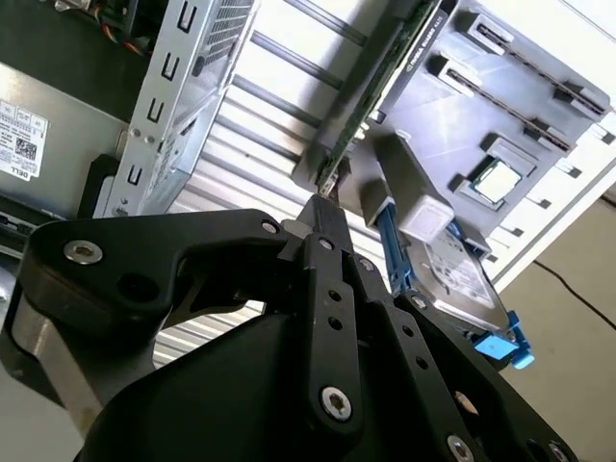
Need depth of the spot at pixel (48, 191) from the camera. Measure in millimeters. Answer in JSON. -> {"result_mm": 217}
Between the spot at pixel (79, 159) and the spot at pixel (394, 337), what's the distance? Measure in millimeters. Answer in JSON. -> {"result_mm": 197}
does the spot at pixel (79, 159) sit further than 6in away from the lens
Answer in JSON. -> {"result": true}
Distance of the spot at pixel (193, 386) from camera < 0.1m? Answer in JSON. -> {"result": true}
